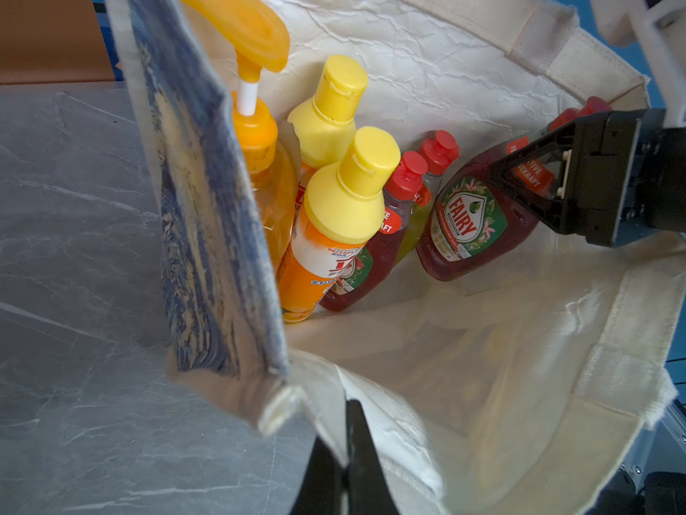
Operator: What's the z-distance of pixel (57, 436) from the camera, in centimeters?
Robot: In camera coordinates, pixel (57, 436) has a depth of 23.5 centimeters.
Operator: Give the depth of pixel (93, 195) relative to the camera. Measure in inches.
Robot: The distance from the camera to pixel (93, 195) is 12.8 inches.
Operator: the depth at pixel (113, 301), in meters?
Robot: Pixel (113, 301) sits 0.287 meters from the camera.
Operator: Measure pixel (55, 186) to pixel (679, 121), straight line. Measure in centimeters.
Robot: Measured point to point, pixel (55, 186) and pixel (679, 121) are 51.0 centimeters apart.
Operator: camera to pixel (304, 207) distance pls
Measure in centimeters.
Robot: Seen from the camera, pixel (304, 207) lies at a depth of 18.7 centimeters.
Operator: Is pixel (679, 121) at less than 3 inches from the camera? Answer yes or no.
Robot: no
